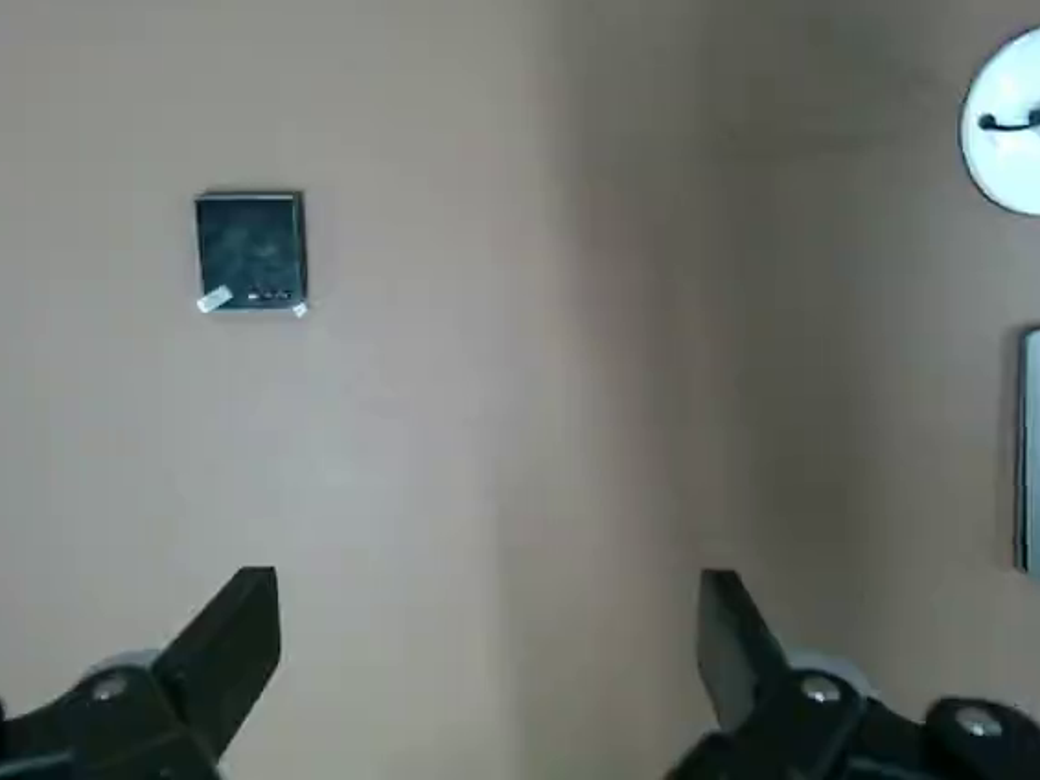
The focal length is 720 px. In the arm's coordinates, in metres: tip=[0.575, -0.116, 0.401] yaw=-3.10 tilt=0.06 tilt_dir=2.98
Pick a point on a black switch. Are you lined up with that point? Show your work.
Black switch: pixel (253, 245)
Where the gripper would land: (499, 342)
Offset right in the image ~ -0.180 m
Offset up in the image ~ 0.076 m
Image right, in the arm's axes = (cos(yaw), sin(yaw)) = (cos(-3.10), sin(-3.10)) = (-0.999, -0.042)
Image up, in the arm's axes = (-sin(yaw), cos(yaw)) = (0.042, -0.999)
Move = offset right * image right + offset up * image up = -0.180 * (-0.999, -0.042) + 0.076 * (0.042, -0.999) = (0.183, -0.068) m
New position = tip + move = (0.575, -0.116) + (0.183, -0.068) = (0.758, -0.184) m
Distance to move = sqrt(0.183**2 + (-0.068)**2) = 0.195 m
Lined up (within 0.02 m)? 0.195 >= 0.02, so no
